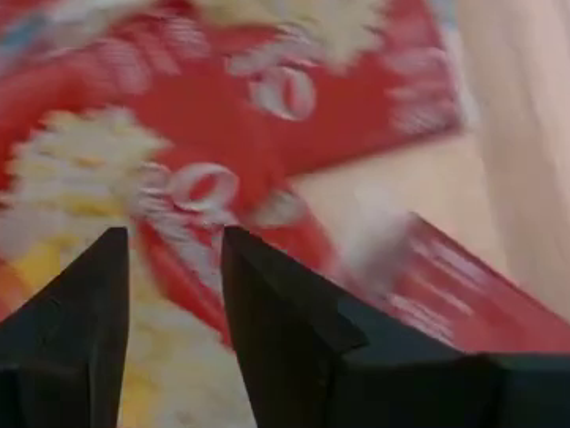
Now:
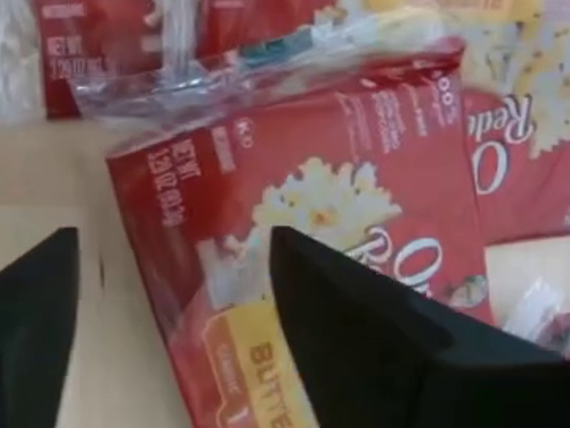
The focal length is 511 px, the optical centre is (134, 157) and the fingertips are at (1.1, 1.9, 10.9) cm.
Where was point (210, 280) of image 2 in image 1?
out of view
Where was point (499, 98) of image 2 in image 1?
[276, 28]
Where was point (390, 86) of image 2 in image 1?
[124, 37]
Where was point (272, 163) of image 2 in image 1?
[17, 122]
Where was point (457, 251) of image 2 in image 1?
[246, 172]
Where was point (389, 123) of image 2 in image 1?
[132, 69]
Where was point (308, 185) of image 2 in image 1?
[60, 135]
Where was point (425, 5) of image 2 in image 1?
out of view
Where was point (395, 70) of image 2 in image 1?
[138, 24]
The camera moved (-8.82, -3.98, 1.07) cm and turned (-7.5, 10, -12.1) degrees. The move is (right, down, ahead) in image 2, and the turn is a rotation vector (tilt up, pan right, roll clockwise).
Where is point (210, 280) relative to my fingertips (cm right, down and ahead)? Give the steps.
In image 1: out of view, so can't triangulate
Estimated depth ~ 12.8 cm
Right of the camera = (x - centre x) * depth / focal length = (210 - 134) * 12.8 / 511 = 1.9 cm
Down from the camera = (y - centre y) * depth / focal length = (280 - 157) * 12.8 / 511 = 3.1 cm
Offset = (right, down, depth) - fingertips = (1.9, 3.1, 12.8) - (1.1, 1.9, 10.9) = (0.8, 1.2, 1.9) cm
Between the fingers? no
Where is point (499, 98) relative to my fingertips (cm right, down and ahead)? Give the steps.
In image 1: (276, 28)
Lens distortion: small
With the camera's turn undone = (276, 28) rotated by (7.5, -10, 12.1) degrees = (218, -15)
Parallax in x = 218 - 499 = -281 px
Pixels from centre = 218 - 134 = 84 px
Depth = (focal length * move right - pixels from centre * move ahead) / parallax = (511 * (-8.82) - 84 * 1.07) / (-281) = (-4507.02 - 89.88) / (-281) = -4596.9 / (-281) = 16.4 cm
Right of the camera ~ 11.9 cm
Down from the camera ~ -1.9 cm
Offset = (right, down, depth) - fingertips = (11.9, -1.9, 16.4) - (1.1, 1.9, 10.9) = (10.8, -3.8, 5.5) cm
Between the fingers? no
